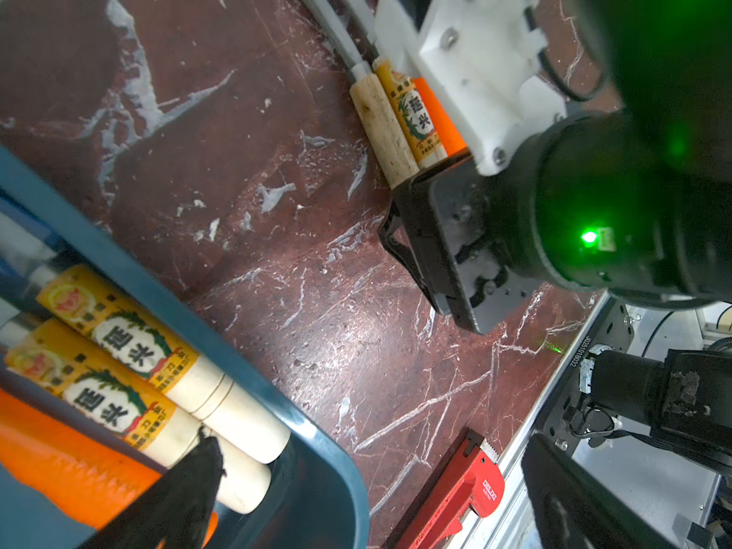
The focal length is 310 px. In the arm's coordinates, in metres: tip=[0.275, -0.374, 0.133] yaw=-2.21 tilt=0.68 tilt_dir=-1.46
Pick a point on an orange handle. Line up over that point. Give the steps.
Orange handle: pixel (88, 479)
Where the gripper would land: (281, 355)
Gap right in the image ≈ -0.088 m
Gap up in the image ≈ -0.033 m
Image right, in the arm's axes = (cos(yaw), sin(yaw)) = (cos(-2.21), sin(-2.21)) = (-0.597, -0.803)
Image up, in the arm's axes = (-sin(yaw), cos(yaw)) = (0.803, -0.597)
Move = gap right × image right + gap up × image up = -0.088 × (-0.597, -0.803) + (-0.033) × (0.803, -0.597) = (0.026, 0.090) m
Target = tip + move = (0.275, -0.374) + (0.026, 0.090) = (0.301, -0.284) m
Distance to move = √(0.026² + 0.090²) = 0.094 m
Lined up already (within 0.02 m)? 0.094 ≥ 0.02, so no
